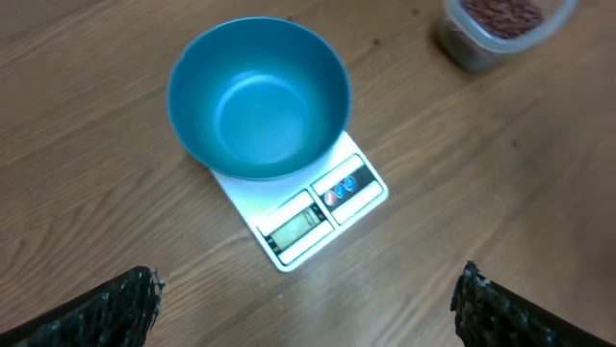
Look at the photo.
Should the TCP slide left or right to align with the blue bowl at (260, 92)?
left

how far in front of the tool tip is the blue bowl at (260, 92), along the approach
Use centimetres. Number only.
28.8

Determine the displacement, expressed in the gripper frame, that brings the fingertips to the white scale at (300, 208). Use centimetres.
0.9 to the left, 11.1 down and 21.9 forward

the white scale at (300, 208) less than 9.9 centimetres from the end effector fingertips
Nope

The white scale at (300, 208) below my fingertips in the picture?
Nope

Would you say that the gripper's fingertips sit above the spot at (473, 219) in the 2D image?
Nope

